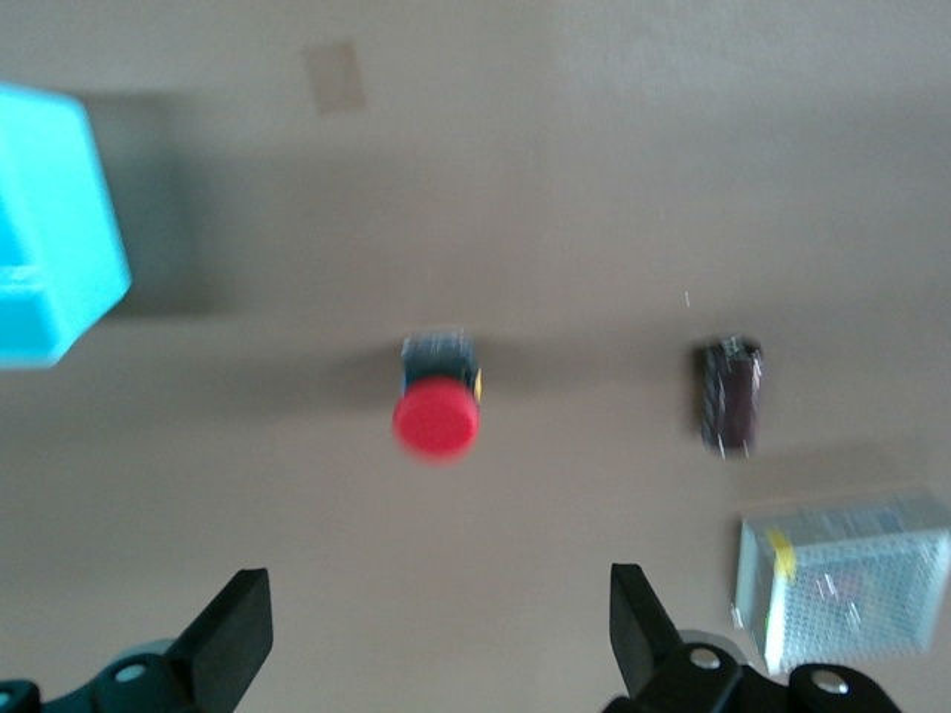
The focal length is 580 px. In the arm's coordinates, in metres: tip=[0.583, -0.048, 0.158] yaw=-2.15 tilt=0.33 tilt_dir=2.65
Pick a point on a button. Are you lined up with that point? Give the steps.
Button: at (437, 418)
Spot straight below the gripper: (448, 416)
Error right in the picture ≈ -0.004 m
Error up in the picture ≈ -0.001 m
Picture right, in the arm's axes = (cos(yaw), sin(yaw)) = (cos(-2.15), sin(-2.15)) = (-0.547, -0.837)
Picture up, in the arm's axes = (-sin(yaw), cos(yaw)) = (0.837, -0.547)
Move = error right × picture right + error up × picture up = -0.004 × (-0.547, -0.837) + (-0.001) × (0.837, -0.547) = (0.001, 0.004) m
Target = tip + move = (0.583, -0.048) + (0.001, 0.004) = (0.584, -0.044) m
Length of the move = √(0.001² + 0.004²) = 0.004 m
Lined up (within 0.02 m)? 0.004 < 0.02, so yes
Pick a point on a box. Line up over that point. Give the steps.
Box: at (52, 223)
Spot straight below the gripper: (448, 416)
Error right in the picture ≈ -0.159 m
Error up in the picture ≈ 0.085 m
Picture right, in the arm's axes = (cos(yaw), sin(yaw)) = (cos(-2.15), sin(-2.15)) = (-0.547, -0.837)
Picture up, in the arm's axes = (-sin(yaw), cos(yaw)) = (0.837, -0.547)
Move = error right × picture right + error up × picture up = -0.159 × (-0.547, -0.837) + 0.085 × (0.837, -0.547) = (0.158, 0.087) m
Target = tip + move = (0.583, -0.048) + (0.158, 0.087) = (0.741, 0.039) m
Length of the move = √(0.158² + 0.087²) = 0.180 m
Already lined up (within 0.02 m)? 0.180 ≥ 0.02, so no
